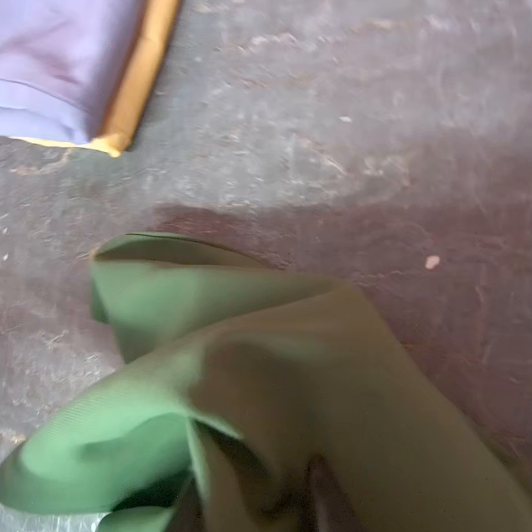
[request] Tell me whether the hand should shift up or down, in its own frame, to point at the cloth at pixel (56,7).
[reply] Up
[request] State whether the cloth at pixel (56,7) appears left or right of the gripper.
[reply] Left
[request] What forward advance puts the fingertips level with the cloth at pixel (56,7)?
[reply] 12.2 in
